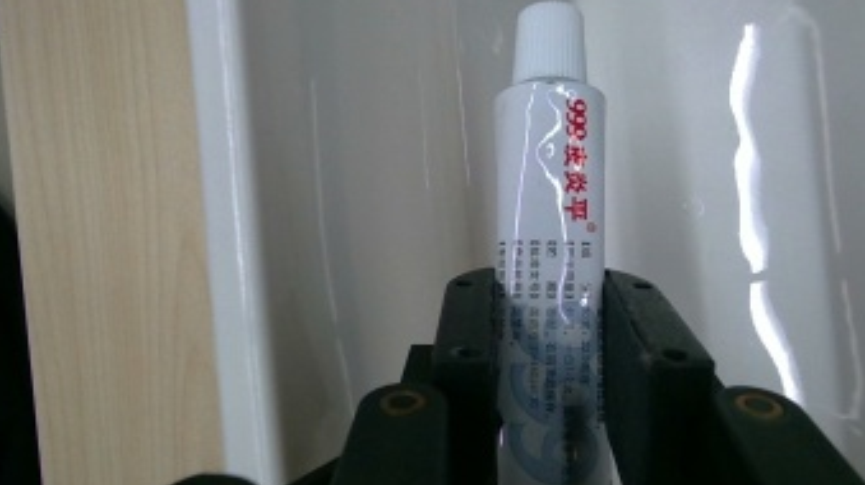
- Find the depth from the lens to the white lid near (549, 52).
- 10.3 cm from the camera.
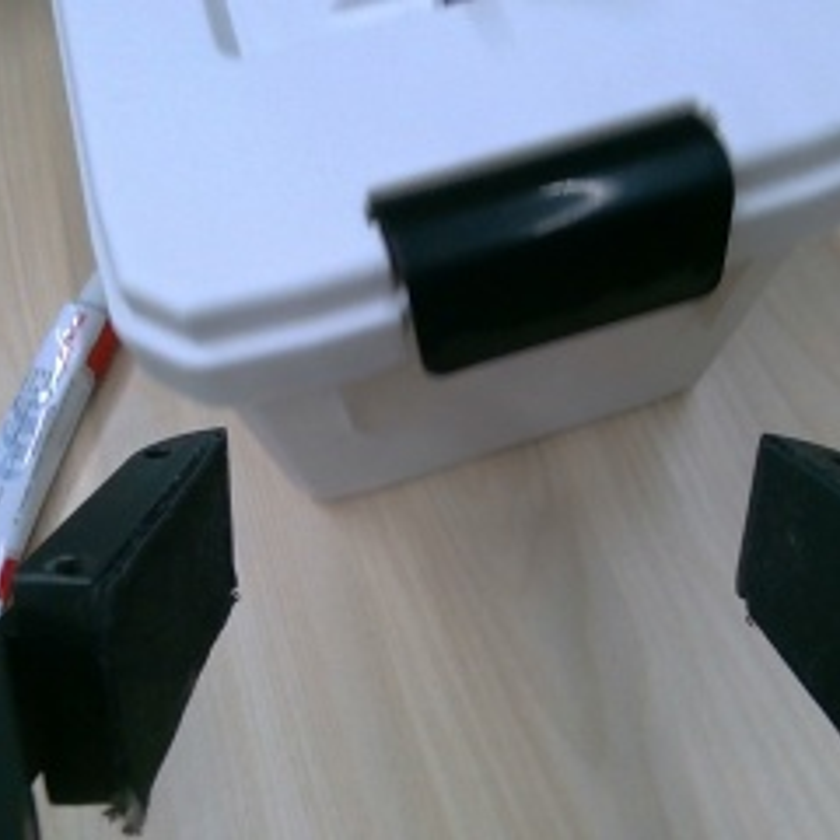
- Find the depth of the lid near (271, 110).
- 15.7 cm from the camera.
